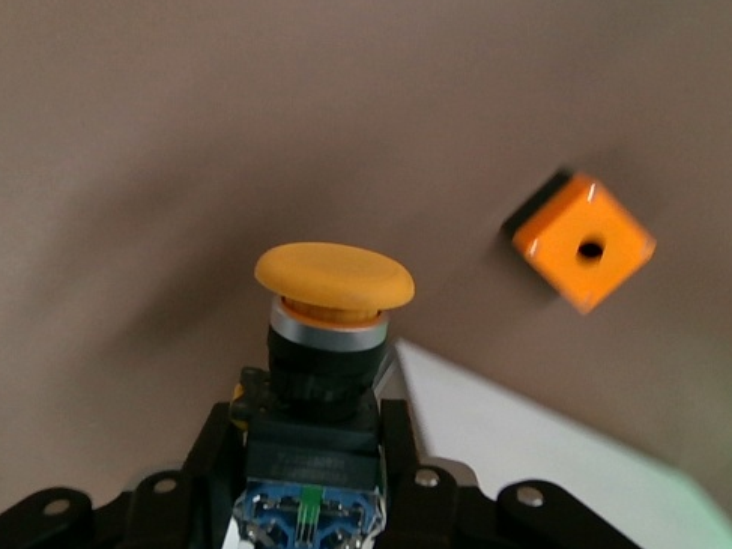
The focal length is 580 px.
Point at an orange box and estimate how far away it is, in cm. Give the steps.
Location: (573, 230)
Edge pixels: (537, 193), (621, 283)
Apparent size = sqrt((621 - 537)^2 + (283 - 193)^2) = 123 px
True size ≈ 9.6 cm
Distance from the camera = focal length * true size / apparent size = 580 * 9.6 / 123 = 45.3 cm
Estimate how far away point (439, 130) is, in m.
0.467
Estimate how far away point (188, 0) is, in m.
0.428
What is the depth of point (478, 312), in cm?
52.0
